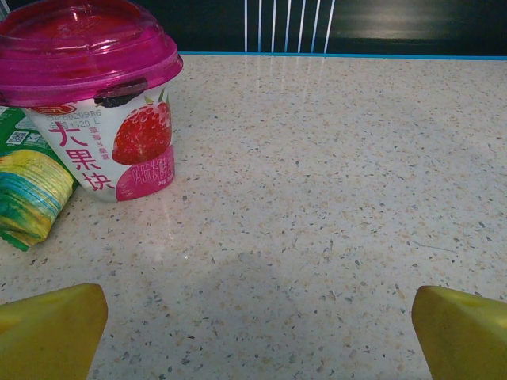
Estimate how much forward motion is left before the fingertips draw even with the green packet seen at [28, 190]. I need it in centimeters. The axial distance from the jaws to the green packet seen at [28, 190] is 10.6 centimetres.
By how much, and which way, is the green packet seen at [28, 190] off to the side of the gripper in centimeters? The horizontal offset in the image from the tool tip to the green packet seen at [28, 190] is 14.9 centimetres left.
